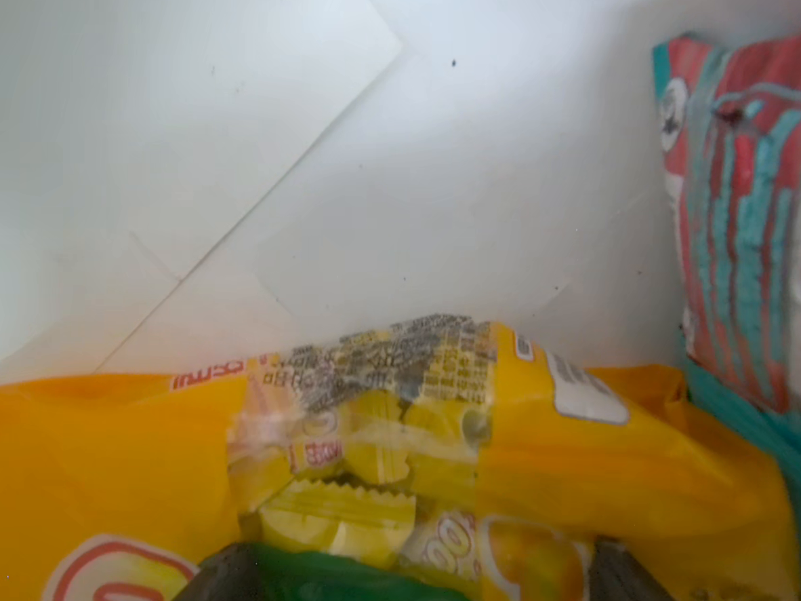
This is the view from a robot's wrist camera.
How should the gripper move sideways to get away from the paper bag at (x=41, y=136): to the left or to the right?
right
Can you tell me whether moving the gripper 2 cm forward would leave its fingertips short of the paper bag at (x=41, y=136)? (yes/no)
yes
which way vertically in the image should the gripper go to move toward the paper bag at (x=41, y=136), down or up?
up
